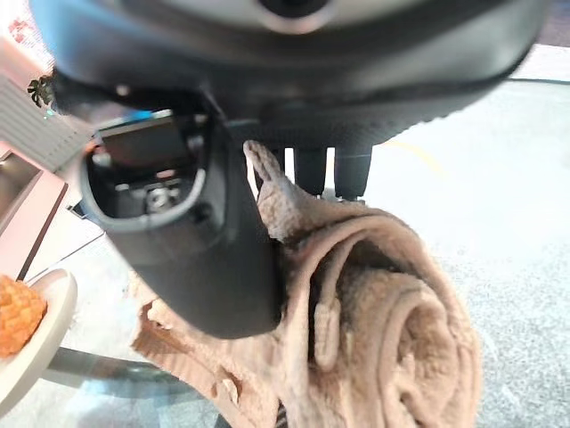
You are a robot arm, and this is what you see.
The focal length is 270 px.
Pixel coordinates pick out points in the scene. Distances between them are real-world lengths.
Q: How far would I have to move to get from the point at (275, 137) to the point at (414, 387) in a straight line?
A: Best guess: 0.076 m.
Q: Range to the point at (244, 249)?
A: 0.058 m, roughly.
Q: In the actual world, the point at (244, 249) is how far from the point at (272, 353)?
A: Roughly 0.036 m.
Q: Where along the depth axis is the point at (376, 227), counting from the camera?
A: Around 0.074 m.
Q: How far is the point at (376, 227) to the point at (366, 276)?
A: The distance is about 0.014 m.
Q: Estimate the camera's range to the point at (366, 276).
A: Looks like 0.075 m.
